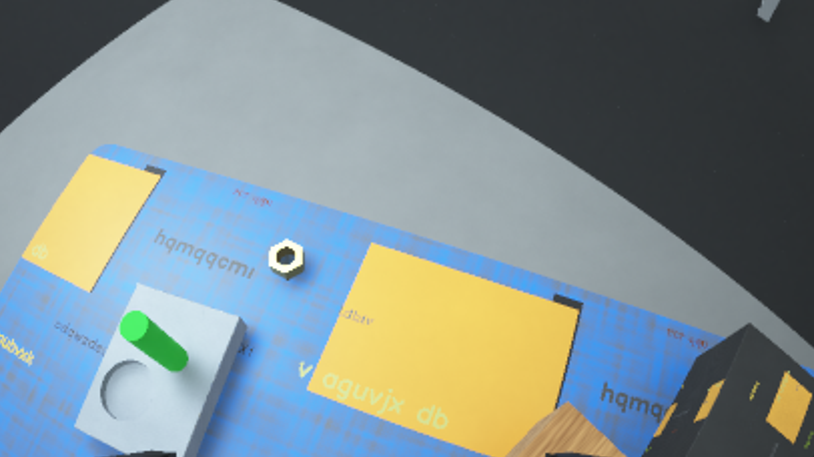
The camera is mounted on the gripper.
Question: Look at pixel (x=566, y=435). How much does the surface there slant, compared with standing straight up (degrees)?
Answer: 90

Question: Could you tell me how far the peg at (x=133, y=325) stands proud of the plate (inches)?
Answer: 2.1

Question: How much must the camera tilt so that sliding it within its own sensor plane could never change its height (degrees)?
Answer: 30

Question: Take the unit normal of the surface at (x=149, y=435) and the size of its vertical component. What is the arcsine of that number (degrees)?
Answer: 90

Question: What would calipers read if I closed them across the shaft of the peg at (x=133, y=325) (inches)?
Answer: 0.6

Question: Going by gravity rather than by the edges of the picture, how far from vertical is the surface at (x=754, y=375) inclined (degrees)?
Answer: 90

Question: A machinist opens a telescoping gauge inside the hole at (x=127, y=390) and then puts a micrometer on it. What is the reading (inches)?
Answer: 1.4

